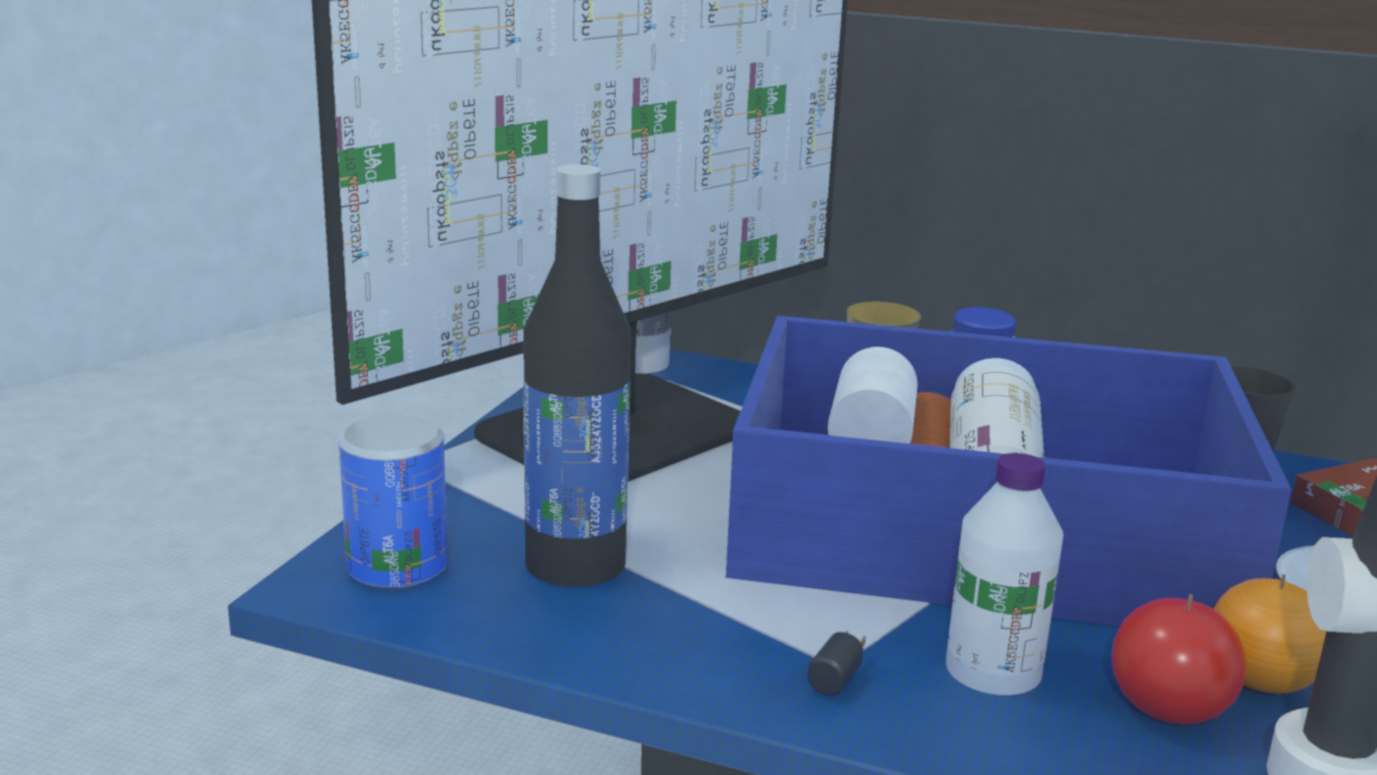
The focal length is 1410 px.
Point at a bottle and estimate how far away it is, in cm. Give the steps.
Position in the image: (1005, 582)
Edge pixels: (989, 693), (1023, 453)
Apparent size = √((1023 − 989)² + (693 − 453)²) = 242 px
Physical size ≈ 16.1 cm
Distance = focal length × physical size / apparent size = 1410 × 16.1 / 242 = 93.8 cm
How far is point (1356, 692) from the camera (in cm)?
80.3
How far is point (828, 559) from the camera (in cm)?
103.3
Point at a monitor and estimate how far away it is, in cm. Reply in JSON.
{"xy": [489, 145], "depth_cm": 109.1}
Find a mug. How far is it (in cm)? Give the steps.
Position in the image: (874, 397)
Edge pixels: (837, 389), (915, 397)
Apparent size = √((915 − 837)² + (397 − 389)²) = 78 px
Physical size ≈ 6.2 cm
Distance = focal length × physical size / apparent size = 1410 × 6.2 / 78 = 112.1 cm
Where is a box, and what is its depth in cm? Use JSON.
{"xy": [1336, 493], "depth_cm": 116.8}
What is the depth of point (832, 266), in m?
1.64
